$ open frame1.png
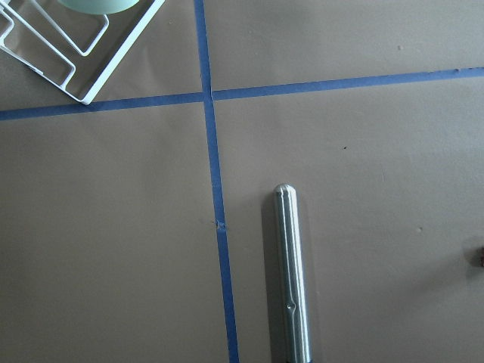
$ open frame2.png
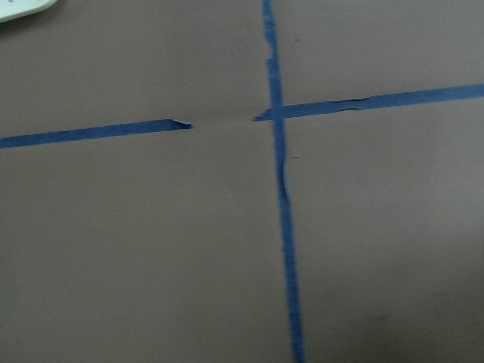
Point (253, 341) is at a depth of 38 cm.
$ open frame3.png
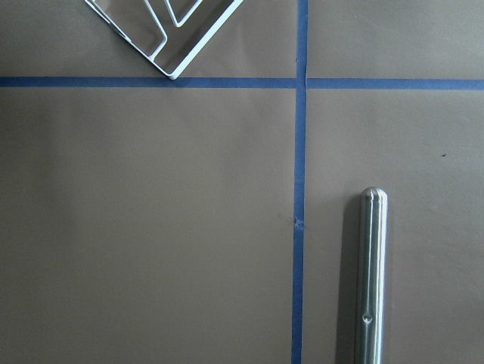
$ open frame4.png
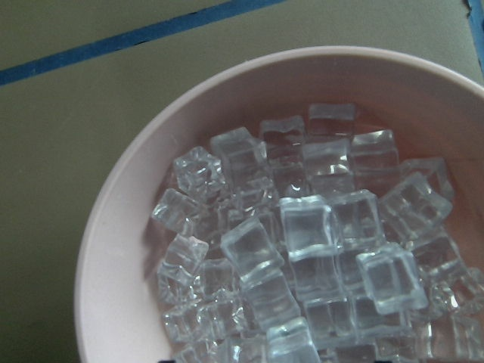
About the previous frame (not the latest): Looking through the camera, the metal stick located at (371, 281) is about 32 cm away.
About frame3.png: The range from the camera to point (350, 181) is 34 cm.
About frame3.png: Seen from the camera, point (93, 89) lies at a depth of 34 cm.
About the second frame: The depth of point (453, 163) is 35 cm.
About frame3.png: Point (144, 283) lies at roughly 34 cm from the camera.
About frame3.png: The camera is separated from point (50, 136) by 34 cm.
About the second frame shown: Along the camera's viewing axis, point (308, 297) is 37 cm out.
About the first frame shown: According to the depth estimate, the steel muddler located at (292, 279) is 34 cm from the camera.
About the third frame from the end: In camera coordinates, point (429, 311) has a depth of 35 cm.
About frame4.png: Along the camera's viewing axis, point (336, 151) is 18 cm out.
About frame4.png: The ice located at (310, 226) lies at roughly 17 cm from the camera.
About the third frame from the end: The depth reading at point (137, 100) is 40 cm.
